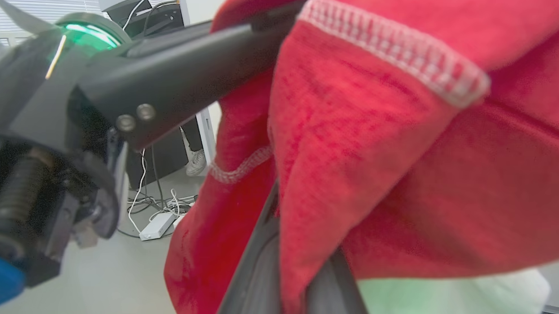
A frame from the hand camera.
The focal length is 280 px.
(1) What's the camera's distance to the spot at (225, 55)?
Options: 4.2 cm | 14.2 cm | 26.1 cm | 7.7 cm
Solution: 7.7 cm
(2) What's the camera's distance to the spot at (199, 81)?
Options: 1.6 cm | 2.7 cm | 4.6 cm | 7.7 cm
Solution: 7.7 cm
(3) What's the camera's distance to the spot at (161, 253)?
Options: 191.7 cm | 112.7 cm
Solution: 112.7 cm
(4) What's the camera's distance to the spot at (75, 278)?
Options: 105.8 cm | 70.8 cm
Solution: 105.8 cm
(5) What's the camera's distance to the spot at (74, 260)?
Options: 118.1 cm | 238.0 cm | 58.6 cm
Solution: 118.1 cm
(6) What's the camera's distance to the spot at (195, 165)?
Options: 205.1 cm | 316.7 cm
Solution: 205.1 cm
